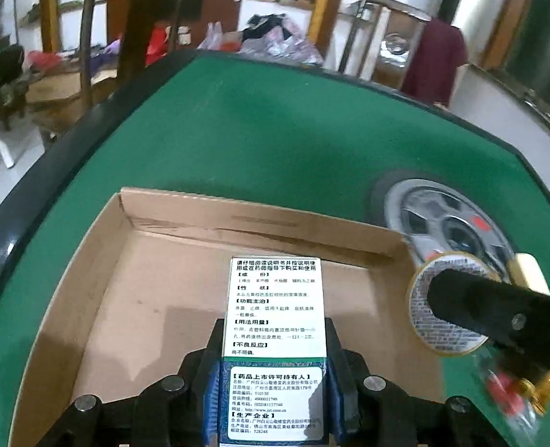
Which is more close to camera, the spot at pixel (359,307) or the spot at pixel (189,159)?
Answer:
the spot at pixel (359,307)
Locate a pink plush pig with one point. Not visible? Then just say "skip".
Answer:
skip
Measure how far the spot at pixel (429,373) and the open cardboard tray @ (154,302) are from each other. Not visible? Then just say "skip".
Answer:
17.0 cm
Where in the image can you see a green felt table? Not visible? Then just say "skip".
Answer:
(270,129)
